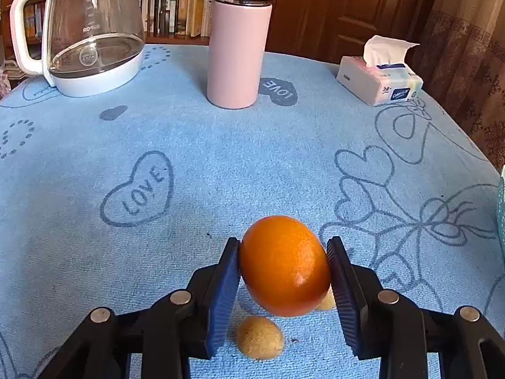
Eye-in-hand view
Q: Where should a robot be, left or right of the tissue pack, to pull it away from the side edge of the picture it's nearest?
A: left
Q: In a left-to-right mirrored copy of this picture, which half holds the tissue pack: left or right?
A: left
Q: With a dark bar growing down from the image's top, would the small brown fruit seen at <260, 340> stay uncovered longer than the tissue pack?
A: yes
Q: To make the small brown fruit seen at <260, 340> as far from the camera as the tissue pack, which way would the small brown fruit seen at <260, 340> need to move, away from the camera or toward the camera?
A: away from the camera
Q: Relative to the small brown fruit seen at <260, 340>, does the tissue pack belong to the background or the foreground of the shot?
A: the background
